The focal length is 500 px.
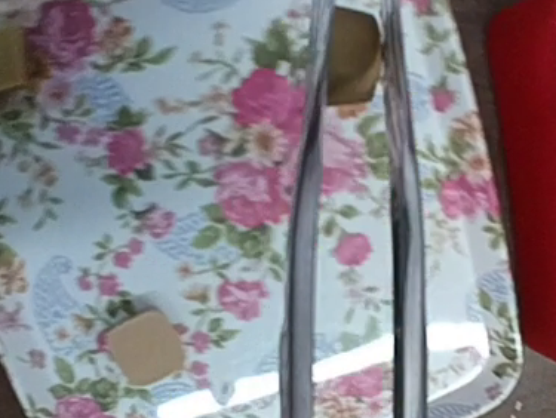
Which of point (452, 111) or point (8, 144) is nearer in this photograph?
point (8, 144)

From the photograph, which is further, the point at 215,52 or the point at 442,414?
the point at 442,414

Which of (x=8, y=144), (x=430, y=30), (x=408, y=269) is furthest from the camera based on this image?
(x=430, y=30)

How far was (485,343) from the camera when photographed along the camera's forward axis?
0.221 meters

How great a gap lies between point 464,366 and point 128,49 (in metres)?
0.205

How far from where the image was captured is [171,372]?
7.24 inches

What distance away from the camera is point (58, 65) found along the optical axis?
179 millimetres

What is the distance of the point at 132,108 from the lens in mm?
185

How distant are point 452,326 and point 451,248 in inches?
1.48

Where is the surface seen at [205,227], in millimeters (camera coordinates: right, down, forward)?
(-28, 7, 193)

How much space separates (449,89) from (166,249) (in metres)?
0.135

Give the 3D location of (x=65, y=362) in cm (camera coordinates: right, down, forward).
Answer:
(-8.8, 6.1, 18.7)

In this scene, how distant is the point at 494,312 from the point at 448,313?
0.074ft

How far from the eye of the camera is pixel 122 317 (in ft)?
0.622

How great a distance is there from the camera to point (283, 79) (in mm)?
195

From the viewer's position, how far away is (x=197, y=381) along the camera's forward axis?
19.7 centimetres

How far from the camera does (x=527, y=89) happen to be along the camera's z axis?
0.633ft

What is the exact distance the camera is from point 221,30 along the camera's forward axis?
18.9 cm

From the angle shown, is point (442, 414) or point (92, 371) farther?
point (442, 414)

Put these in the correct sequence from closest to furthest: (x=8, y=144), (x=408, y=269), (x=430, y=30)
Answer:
(x=408, y=269)
(x=8, y=144)
(x=430, y=30)

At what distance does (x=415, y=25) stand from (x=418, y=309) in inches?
6.70

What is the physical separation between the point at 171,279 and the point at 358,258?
7.7 centimetres

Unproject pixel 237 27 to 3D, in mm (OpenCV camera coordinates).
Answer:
(-17, -72, 190)
